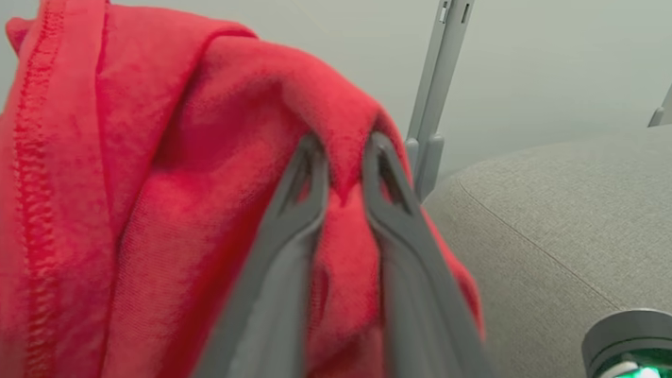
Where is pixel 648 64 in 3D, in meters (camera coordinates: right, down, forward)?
(0.829, -0.326, 1.172)

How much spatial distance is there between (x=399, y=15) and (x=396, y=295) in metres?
0.70

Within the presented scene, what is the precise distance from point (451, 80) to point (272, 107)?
0.79 meters

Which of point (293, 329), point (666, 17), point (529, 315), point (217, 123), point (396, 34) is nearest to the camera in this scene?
point (293, 329)

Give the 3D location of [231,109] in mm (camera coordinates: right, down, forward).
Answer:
(-24, -19, 107)

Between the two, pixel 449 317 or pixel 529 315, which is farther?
pixel 529 315

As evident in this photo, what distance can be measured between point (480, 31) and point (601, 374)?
0.74 metres

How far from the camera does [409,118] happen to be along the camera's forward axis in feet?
2.74

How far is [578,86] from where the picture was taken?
1052mm

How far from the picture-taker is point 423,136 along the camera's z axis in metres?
0.88

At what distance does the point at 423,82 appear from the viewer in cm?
80.7

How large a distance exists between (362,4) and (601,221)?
1.380 feet

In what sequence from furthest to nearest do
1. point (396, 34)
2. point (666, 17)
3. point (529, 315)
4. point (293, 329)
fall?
point (666, 17)
point (396, 34)
point (529, 315)
point (293, 329)

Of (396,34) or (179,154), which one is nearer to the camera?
(179,154)

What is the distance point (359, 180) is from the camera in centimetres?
9.3

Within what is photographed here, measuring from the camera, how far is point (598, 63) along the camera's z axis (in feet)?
3.44

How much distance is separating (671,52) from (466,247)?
3.620 feet

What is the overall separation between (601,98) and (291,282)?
1.28 m

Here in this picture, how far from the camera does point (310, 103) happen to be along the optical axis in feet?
0.32

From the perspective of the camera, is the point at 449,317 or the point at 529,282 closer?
the point at 449,317

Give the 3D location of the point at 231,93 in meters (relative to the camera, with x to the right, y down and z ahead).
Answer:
(-0.024, -0.022, 0.105)

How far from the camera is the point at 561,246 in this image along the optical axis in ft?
1.57

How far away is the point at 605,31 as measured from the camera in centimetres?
99.2
